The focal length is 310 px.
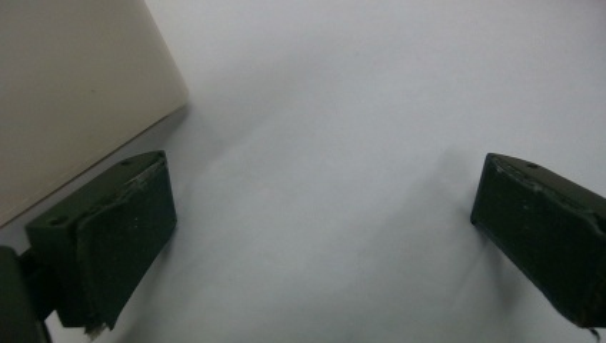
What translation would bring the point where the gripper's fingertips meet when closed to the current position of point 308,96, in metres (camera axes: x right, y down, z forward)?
(-0.003, -0.023, 0.007)

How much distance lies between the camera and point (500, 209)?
75 millimetres

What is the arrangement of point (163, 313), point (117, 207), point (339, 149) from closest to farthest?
point (117, 207) < point (163, 313) < point (339, 149)

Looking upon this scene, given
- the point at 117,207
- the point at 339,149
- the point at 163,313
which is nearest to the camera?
the point at 117,207

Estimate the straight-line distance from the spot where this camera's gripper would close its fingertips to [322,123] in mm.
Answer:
13

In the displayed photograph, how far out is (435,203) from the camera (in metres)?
0.099

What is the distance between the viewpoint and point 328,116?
0.364 feet

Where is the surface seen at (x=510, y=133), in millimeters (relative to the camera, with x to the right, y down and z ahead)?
(75, -14, 111)

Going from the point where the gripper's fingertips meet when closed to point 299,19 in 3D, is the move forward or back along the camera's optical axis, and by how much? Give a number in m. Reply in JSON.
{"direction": "forward", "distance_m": 0.023}

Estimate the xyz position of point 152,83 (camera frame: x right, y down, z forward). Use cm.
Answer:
(-4.4, -2.6, 9.1)

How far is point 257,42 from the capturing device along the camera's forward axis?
0.408 feet

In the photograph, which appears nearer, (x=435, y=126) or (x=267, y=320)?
(x=267, y=320)

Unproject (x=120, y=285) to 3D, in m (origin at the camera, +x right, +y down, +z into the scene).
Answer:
(-0.037, 0.023, 0.062)

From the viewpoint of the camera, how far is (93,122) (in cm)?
8.5

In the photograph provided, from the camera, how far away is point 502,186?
74 millimetres

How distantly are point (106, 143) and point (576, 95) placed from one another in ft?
0.555

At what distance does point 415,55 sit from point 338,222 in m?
0.077

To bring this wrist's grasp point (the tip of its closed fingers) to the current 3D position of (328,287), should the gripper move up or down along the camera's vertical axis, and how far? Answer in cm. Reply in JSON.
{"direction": "down", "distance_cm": 3.8}

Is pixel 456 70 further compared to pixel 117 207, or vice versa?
pixel 456 70

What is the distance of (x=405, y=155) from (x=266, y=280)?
61mm

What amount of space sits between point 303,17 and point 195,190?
8.6 cm

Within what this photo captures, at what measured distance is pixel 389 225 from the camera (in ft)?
0.314

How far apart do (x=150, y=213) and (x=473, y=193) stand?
9.6 cm

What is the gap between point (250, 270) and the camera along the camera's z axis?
89mm

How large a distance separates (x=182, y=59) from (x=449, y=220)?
112 mm

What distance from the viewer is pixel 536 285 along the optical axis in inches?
2.67
